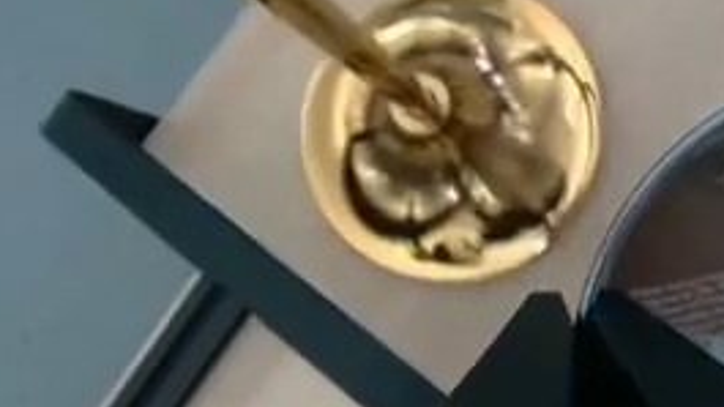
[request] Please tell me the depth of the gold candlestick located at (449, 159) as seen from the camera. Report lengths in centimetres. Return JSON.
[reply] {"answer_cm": 18.6}
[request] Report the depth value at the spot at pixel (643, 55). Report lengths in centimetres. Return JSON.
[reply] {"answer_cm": 18.3}
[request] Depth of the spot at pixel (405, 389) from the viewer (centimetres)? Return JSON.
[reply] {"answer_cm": 17.5}
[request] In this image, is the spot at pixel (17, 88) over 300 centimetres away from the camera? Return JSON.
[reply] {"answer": false}
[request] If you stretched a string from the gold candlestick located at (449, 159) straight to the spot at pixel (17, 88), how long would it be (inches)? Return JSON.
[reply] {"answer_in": 56.9}
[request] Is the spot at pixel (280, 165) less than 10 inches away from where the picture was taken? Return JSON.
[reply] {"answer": true}
